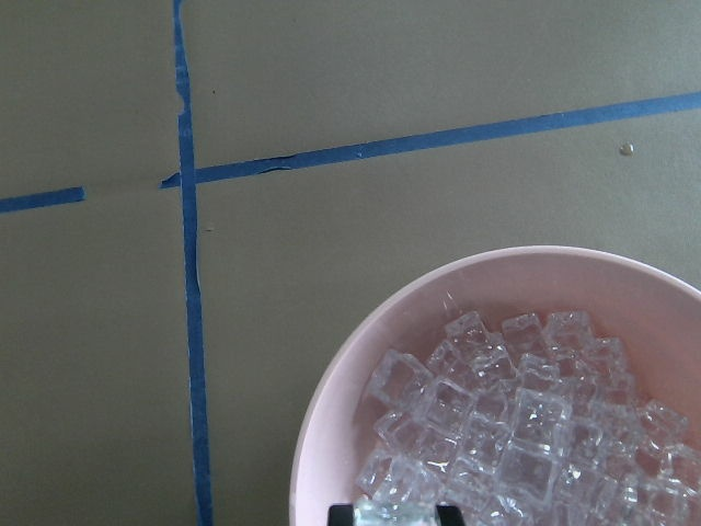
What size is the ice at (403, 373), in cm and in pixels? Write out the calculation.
True span ≈ 2.8 cm
Edge pixels: (383, 403), (414, 358)
Span in pixels = sqrt((414 - 383)^2 + (403 - 358)^2) = 55 px
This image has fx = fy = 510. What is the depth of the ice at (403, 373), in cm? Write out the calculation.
Depth = focal length * true span / span in pixels = 510 * 2.8 / 55 = 26.0 cm
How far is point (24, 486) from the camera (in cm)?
30.9
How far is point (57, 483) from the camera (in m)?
0.308
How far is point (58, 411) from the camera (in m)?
0.316
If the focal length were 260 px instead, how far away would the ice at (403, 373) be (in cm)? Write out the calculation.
Depth = focal length * true span / span in pixels = 260 * 2.8 / 55 = 13.2 cm
